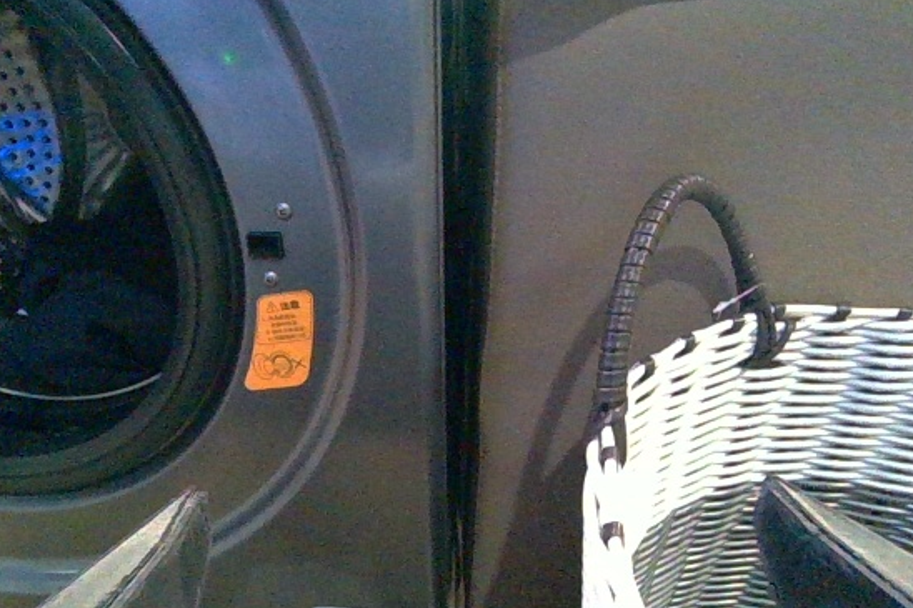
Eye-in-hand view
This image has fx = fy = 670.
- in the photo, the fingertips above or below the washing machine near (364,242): Below.
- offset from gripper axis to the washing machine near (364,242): Left: 3.2 centimeters, down: 4.7 centimeters.
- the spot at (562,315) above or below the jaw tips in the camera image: Above.
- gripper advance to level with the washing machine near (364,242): 22.9 centimeters.
